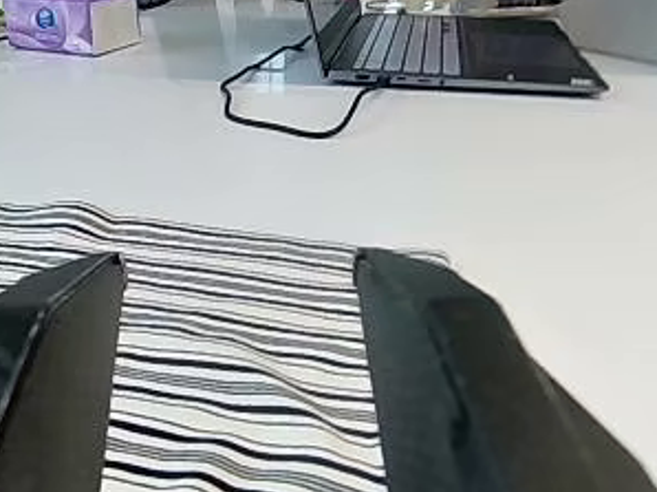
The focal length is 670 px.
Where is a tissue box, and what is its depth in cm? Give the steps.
Pixel: (47, 16)
Edges: (6, 14), (137, 27)
Size in pixels = √((137 - 6)² + (27 - 14)²) = 132 px
Real size ≈ 15.0 cm
Depth = focal length × real size / size in pixels = 670 × 15.0 / 132 = 76.1 cm
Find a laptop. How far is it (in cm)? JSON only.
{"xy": [367, 49], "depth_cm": 72.9}
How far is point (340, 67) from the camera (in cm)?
66.1
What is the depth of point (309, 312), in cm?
30.3
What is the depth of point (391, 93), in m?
0.612
